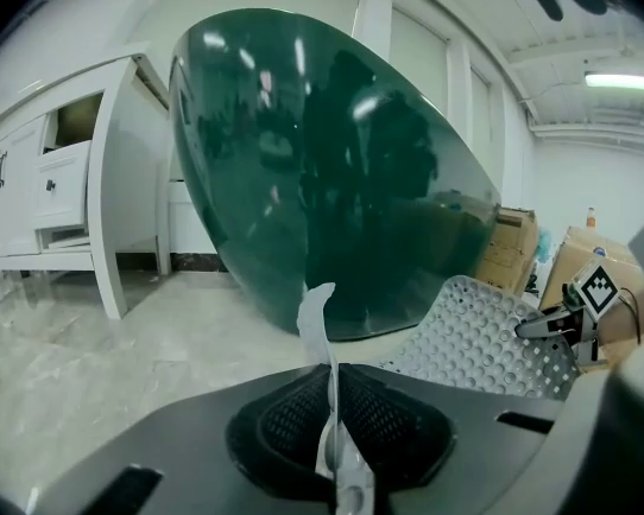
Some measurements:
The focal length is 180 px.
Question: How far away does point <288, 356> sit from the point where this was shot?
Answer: Close to 37.2cm.

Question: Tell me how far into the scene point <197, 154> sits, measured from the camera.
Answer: I'd estimate 25.7cm.

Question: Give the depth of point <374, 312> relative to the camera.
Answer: 42.3cm or so.

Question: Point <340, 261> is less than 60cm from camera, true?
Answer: Yes.

